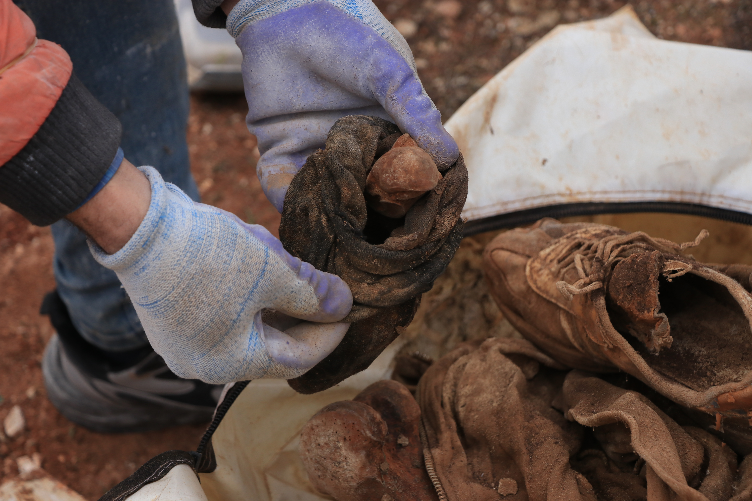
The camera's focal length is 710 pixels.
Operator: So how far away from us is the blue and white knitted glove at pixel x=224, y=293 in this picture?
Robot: 44.1 centimetres
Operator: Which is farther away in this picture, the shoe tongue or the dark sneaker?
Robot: the dark sneaker
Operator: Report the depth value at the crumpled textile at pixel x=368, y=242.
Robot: 52.2 centimetres
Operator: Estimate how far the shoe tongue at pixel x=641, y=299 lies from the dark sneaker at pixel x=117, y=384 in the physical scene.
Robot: 55.2 centimetres
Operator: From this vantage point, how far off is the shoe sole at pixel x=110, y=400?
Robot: 79.8 centimetres
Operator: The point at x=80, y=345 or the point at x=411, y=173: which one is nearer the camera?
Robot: the point at x=411, y=173
